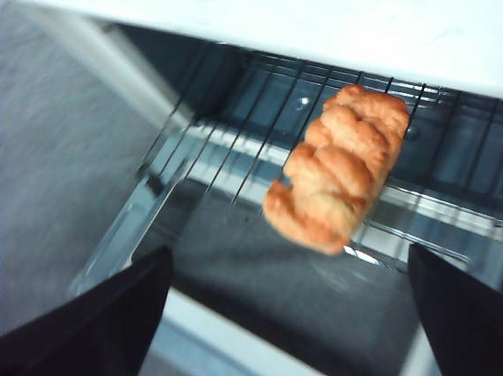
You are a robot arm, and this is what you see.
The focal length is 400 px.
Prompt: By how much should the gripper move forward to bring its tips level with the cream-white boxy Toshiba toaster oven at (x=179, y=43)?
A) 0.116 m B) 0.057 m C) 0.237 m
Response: C

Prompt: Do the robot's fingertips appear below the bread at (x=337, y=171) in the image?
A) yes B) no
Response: A

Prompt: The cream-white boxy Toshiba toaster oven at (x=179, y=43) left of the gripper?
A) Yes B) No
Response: A

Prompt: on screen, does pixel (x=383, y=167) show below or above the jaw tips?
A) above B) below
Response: A

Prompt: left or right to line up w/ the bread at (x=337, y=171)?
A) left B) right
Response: B

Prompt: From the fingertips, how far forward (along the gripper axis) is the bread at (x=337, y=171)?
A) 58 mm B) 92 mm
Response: B

